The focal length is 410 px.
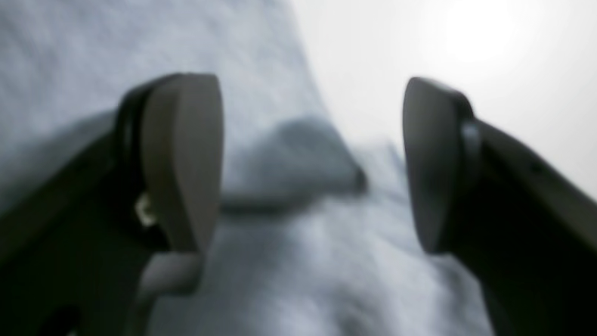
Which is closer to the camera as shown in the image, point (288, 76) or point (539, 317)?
point (539, 317)

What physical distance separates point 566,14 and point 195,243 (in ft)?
0.575

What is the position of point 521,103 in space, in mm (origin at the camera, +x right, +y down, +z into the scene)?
(91, -26, 164)

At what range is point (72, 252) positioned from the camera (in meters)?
0.072

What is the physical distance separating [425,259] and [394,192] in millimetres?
28

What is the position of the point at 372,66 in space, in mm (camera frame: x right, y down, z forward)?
(29, -39, 158)

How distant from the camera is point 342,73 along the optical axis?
0.513 feet

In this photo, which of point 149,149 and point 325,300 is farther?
point 325,300

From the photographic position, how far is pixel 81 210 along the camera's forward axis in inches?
2.91

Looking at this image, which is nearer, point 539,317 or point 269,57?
point 539,317

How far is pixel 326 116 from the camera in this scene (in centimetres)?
15.5

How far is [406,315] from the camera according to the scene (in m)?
0.158

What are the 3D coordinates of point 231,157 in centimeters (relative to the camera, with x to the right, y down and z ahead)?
(-2.4, -0.4, 15.1)

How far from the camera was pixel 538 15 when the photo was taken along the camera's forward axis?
6.55 inches

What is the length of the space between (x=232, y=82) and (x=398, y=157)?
69 millimetres

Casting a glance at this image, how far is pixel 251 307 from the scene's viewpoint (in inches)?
5.98

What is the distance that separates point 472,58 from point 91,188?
147 mm

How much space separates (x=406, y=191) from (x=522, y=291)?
8.7cm

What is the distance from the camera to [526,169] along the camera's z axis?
0.073 meters

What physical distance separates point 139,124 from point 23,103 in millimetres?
88

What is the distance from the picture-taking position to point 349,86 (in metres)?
0.157
